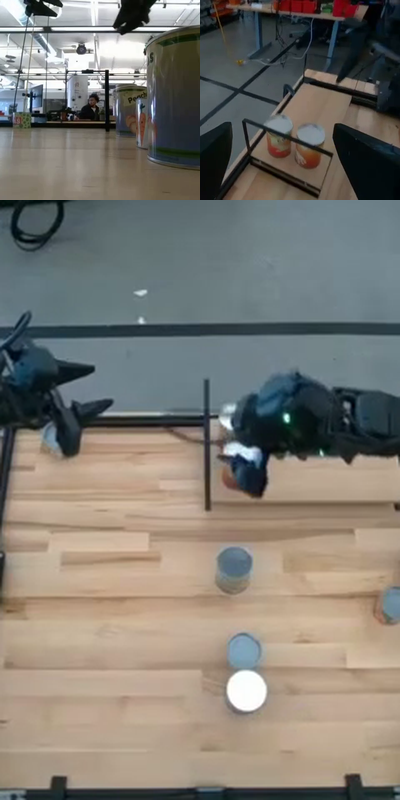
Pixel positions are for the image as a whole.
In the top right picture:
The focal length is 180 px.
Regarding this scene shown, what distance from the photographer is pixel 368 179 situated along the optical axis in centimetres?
8.3

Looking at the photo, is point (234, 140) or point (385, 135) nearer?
point (385, 135)

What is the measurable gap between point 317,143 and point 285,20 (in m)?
3.433

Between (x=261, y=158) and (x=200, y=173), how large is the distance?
43.7 cm

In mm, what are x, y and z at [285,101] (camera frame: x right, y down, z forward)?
(-58, 5, 716)

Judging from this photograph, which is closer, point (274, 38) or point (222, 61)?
point (222, 61)

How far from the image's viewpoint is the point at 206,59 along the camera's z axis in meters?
2.779

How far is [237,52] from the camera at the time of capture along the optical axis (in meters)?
3.059

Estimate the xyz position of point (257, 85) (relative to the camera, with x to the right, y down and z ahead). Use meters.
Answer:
(-0.556, -0.185, 2.300)

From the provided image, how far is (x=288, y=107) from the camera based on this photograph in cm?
64.8

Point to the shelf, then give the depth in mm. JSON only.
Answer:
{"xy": [292, 166], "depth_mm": 461}

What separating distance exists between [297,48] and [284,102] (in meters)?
2.738

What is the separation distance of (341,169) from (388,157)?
492 mm

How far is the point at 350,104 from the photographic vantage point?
0.763m

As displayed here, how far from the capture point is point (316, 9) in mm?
2241

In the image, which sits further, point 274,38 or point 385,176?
point 274,38

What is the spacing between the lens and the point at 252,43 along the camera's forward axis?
3.375m

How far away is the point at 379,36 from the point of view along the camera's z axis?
287 mm
